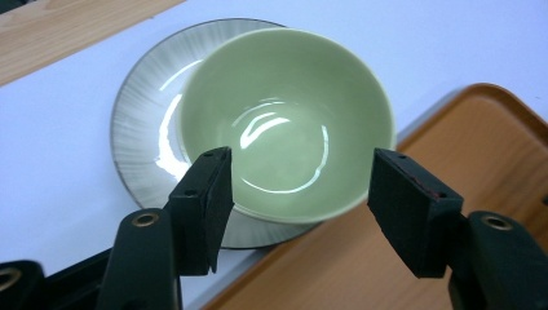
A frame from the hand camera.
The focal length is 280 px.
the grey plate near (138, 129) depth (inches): 8.2
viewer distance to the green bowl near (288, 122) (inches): 9.1
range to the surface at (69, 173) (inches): 8.1
